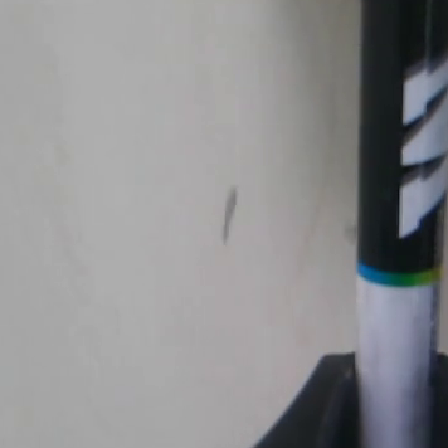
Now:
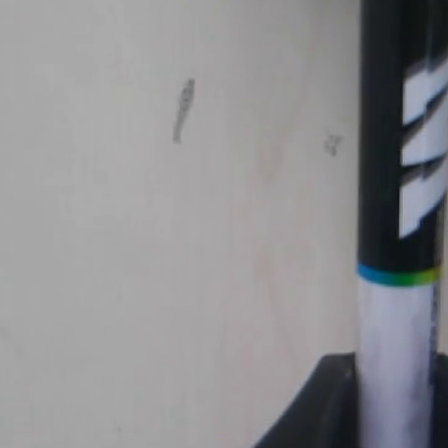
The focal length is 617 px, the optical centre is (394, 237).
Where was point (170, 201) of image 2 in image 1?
[221, 289]
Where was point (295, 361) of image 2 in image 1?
hidden
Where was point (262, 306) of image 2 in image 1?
[301, 372]
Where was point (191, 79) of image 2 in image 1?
[234, 187]
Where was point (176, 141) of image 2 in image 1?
[224, 240]
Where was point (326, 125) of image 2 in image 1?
[344, 217]
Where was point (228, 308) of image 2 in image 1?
[273, 376]
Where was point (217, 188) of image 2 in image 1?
[258, 275]
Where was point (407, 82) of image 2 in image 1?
moved
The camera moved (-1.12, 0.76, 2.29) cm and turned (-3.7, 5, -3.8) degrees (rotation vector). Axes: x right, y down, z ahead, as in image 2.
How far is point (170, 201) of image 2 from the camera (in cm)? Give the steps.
In image 1: (221, 289)
Lens distortion: small
With the camera's turn undone = (221, 289) rotated by (3.7, -5, 3.8) degrees = (160, 236)
Disparity in y = 236 − 201 = 35 px
Pixels from centre = 236 − 237 = -1 px
Depth = (focal length × move down − pixels from centre × move ahead) / disparity = (617 × 0.76 − (-1) × 2.29) / 35 = (468.92 − (-2.29)) / 35 = 471.21 / 35 = 13.5 cm
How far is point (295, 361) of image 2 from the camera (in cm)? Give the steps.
In image 1: hidden, so can't triangulate
Depth ≈ 14.8 cm
